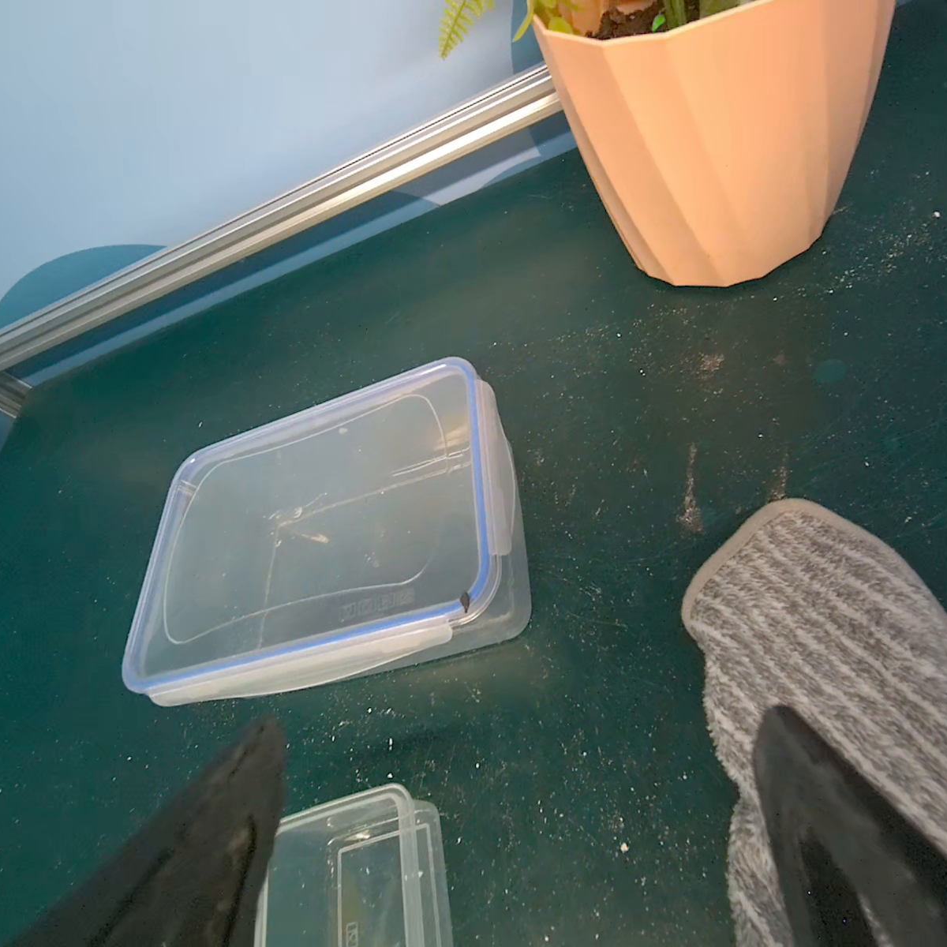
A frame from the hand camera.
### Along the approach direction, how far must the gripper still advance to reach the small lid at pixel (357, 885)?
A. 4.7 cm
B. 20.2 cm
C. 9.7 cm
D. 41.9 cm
C.

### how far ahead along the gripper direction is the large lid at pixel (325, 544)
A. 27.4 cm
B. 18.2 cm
A.

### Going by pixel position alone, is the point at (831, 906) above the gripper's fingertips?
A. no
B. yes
A.

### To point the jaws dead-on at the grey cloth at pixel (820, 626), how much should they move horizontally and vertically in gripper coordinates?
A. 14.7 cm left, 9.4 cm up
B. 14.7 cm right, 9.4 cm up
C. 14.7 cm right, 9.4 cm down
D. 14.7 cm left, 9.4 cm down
C.

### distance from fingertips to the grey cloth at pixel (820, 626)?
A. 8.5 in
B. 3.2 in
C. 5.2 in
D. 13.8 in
A.

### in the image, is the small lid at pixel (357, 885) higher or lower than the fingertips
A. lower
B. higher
A.

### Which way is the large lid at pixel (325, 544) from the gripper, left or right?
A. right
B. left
B.

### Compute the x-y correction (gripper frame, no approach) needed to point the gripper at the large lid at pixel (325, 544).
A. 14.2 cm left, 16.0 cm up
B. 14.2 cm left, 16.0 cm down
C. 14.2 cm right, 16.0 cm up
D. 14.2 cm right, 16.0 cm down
B.

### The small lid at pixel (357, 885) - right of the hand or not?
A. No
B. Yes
A.

